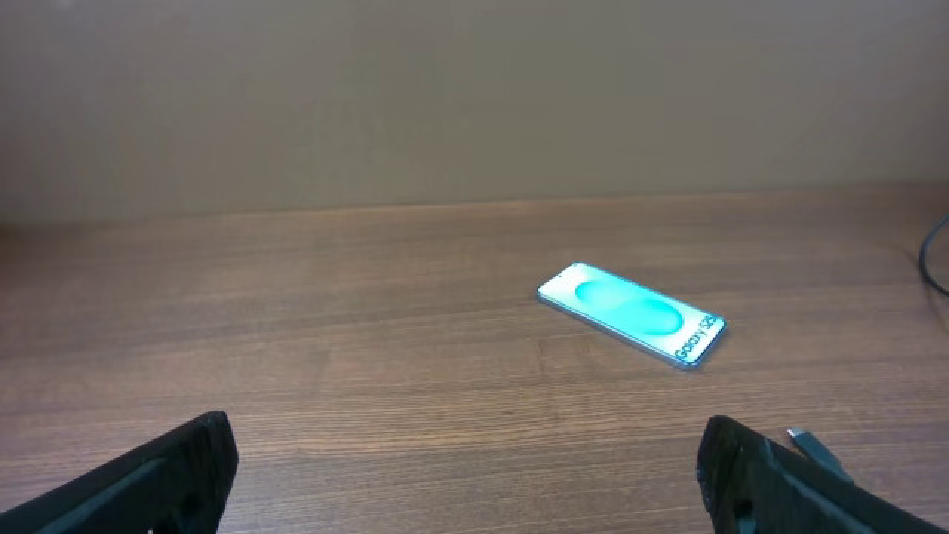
How far would my fingertips travel in a straight line to get to the phone? Tell me briefly.
Answer: My estimate: 0.327 meters.
